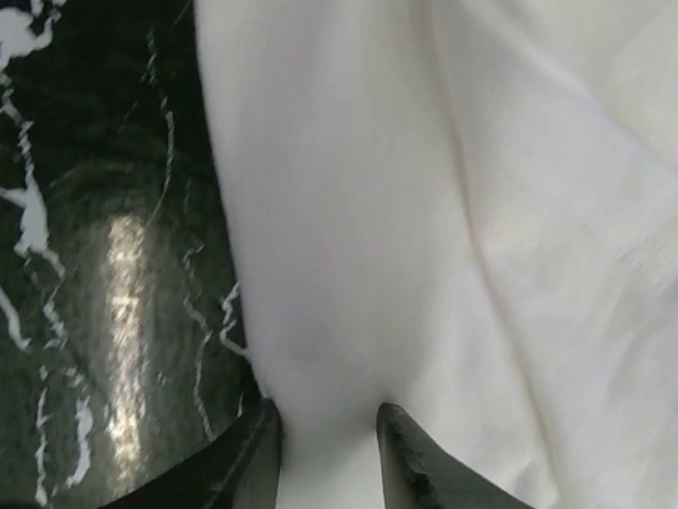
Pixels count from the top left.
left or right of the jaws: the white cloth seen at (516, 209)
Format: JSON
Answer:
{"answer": "right"}
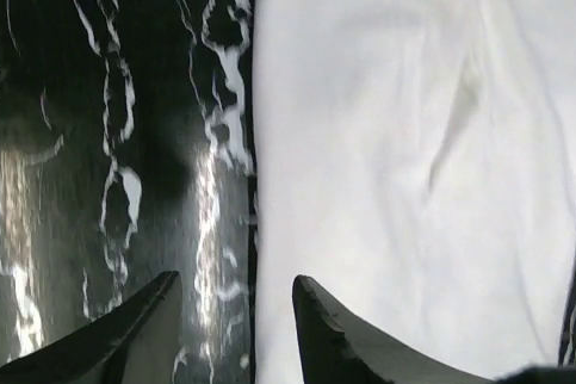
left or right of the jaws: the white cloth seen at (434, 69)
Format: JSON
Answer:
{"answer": "right"}
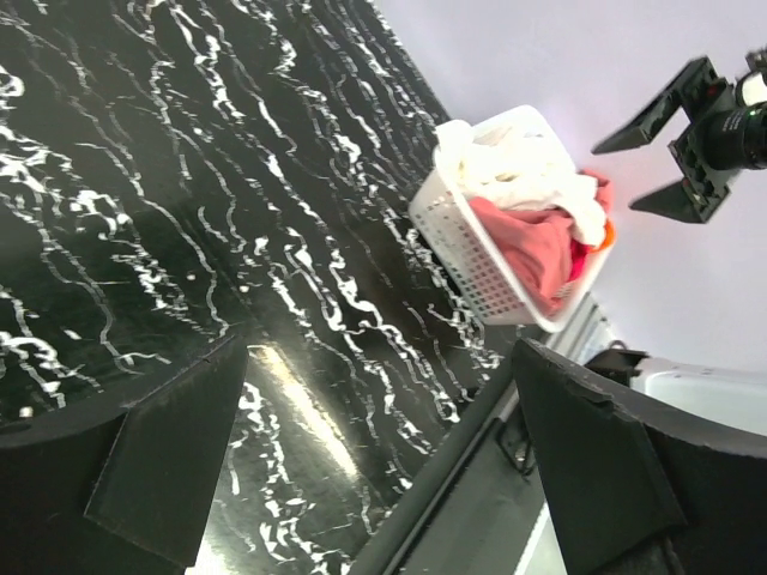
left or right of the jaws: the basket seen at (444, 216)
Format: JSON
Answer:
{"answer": "right"}
